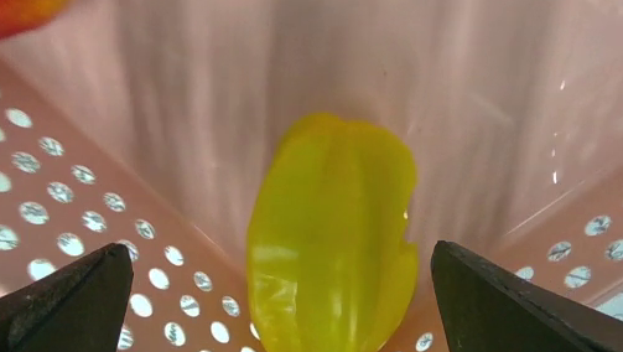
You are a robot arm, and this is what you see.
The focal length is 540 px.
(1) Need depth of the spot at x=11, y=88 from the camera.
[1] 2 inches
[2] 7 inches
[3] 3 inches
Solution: [2] 7 inches
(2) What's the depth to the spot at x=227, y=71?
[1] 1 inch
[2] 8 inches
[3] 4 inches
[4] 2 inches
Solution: [2] 8 inches
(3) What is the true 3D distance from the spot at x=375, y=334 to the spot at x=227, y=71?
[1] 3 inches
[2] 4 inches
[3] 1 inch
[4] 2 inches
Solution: [2] 4 inches
